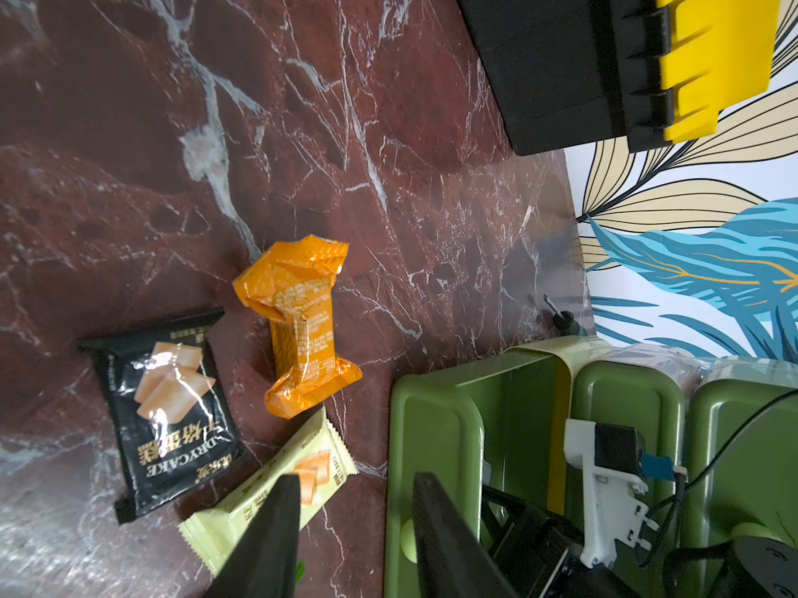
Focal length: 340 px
Input: Determine whether the gripper is lined up with the black packet at (178, 443) to a tolerance of 3 centimeters.
(A) Yes (B) No
Output: (B) No
Input: After a 6 centimeters push forward along its pointing axis, is the end effector still shy of the black packet at (178, 443)?
(A) No (B) Yes
Output: (A) No
Input: fingertips to the pale yellow packet at (212, 530), forward component along the gripper's axis only?
(A) 5.6 centimeters (B) 1.8 centimeters (C) 3.2 centimeters
Output: (C) 3.2 centimeters
